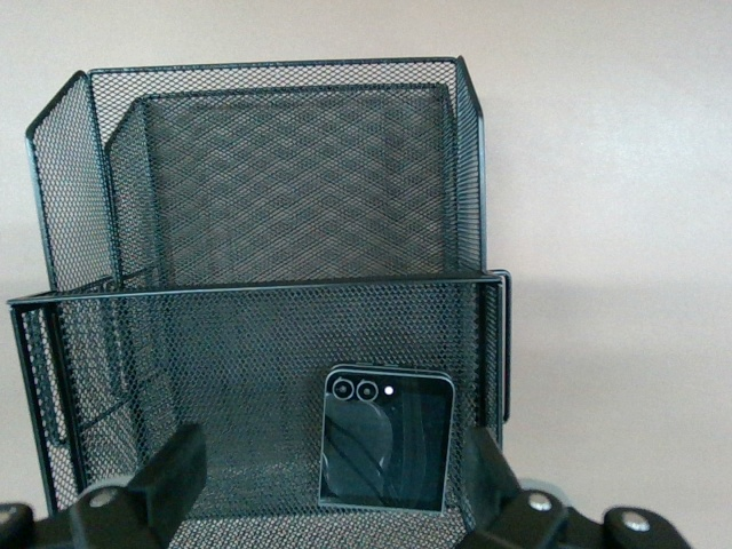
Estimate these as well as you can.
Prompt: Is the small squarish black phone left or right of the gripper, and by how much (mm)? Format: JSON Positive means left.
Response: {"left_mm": -22}

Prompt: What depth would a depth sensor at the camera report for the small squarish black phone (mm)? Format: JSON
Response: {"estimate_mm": 244}

